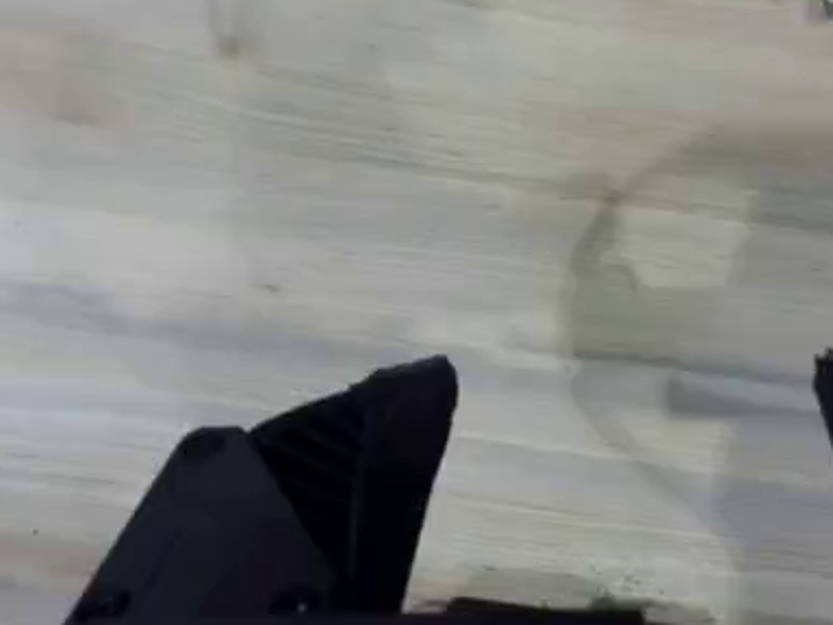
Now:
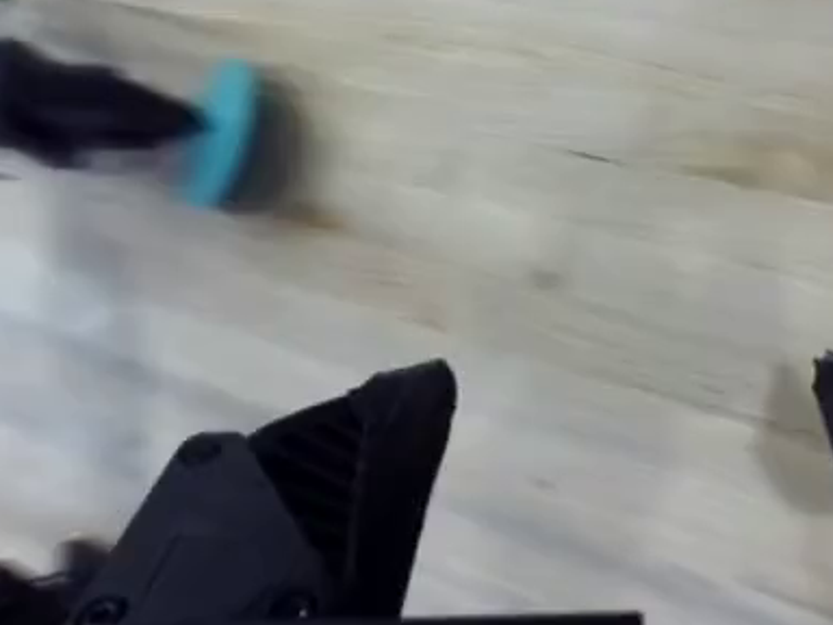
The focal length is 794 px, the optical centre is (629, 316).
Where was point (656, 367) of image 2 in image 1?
[382, 135]
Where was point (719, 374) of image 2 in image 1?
[454, 133]
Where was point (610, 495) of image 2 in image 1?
[356, 285]
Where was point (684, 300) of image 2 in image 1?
[402, 54]
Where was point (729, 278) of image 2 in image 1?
[450, 23]
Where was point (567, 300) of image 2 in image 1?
[259, 69]
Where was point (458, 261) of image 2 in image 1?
[103, 35]
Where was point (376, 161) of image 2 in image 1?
out of view
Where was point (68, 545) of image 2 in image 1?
out of view
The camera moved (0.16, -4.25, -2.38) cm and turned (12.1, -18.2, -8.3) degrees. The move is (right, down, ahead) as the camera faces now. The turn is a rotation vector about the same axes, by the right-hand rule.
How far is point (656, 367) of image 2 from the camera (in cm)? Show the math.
Same point in image 1: (382, 135)
Lens distortion: small
Corrected for the turn = (382, 135) rotated by (-12.1, 18.2, 8.3) degrees = (659, 297)
Shift in y = 297 − 367 = -70 px
Pixels from centre = 297 − 316 = -19 px
Depth = (focal length × move down − pixels from centre × move ahead) / shift = (794 × (-4.25) − (-19) × (-2.38)) / (-70) = (-3374.5 − 45.22) / (-70) = -3419.72 / (-70) = 48.9 cm
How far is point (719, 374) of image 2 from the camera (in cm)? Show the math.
Same point in image 1: (454, 133)
Lens distortion: small
Corrected for the turn = (454, 133) rotated by (-12.1, 18.2, 8.3) degrees = (726, 302)
Shift in y = 302 − 374 = -72 px
Pixels from centre = 302 − 316 = -14 px
Depth = (focal length × move down − pixels from centre × move ahead) / shift = (794 × (-4.25) − (-14) × (-2.38)) / (-72) = (-3374.5 − 33.32) / (-72) = -3407.82 / (-72) = 47.3 cm
